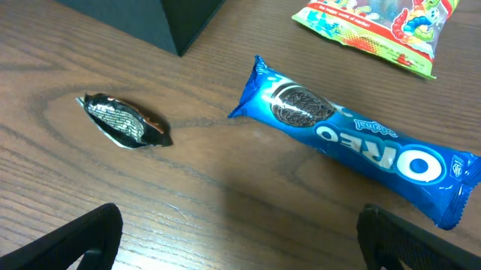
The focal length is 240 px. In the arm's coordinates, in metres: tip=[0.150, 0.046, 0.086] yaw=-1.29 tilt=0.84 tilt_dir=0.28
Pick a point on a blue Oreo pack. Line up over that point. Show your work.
Blue Oreo pack: at (430, 172)
Where the gripper would land: (237, 231)
Gap right in the image ~ 0.128 m
Gap up in the image ~ 0.036 m
Image right, in the arm's axes = (cos(yaw), sin(yaw)) = (cos(-1.29), sin(-1.29)) = (0.277, -0.961)
Image up, in the arm's axes = (-sin(yaw), cos(yaw)) = (0.961, 0.277)
Move = gap right * image right + gap up * image up = 0.128 * (0.277, -0.961) + 0.036 * (0.961, 0.277) = (0.070, -0.113) m
Goal = tip + move = (0.150, 0.046) + (0.070, -0.113) = (0.220, -0.067) m
Distance to move = sqrt(0.070**2 + (-0.113)**2) = 0.133 m
Lined up before moving (within 0.02 m)? 0.133 >= 0.02, so no
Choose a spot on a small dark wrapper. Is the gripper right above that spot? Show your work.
Small dark wrapper: at (125, 126)
Where the gripper would land: (237, 231)
Gap right in the image ~ -0.089 m
Gap up in the image ~ 0.075 m
Image right, in the arm's axes = (cos(yaw), sin(yaw)) = (cos(-1.29), sin(-1.29)) = (0.277, -0.961)
Image up, in the arm's axes = (-sin(yaw), cos(yaw)) = (0.961, 0.277)
Move = gap right * image right + gap up * image up = -0.089 * (0.277, -0.961) + 0.075 * (0.961, 0.277) = (0.047, 0.106) m
Goal = tip + move = (0.150, 0.046) + (0.047, 0.106) = (0.197, 0.152) m
Distance to move = sqrt(0.047**2 + 0.106**2) = 0.116 m
Lined up (within 0.02 m)? 0.116 >= 0.02, so no
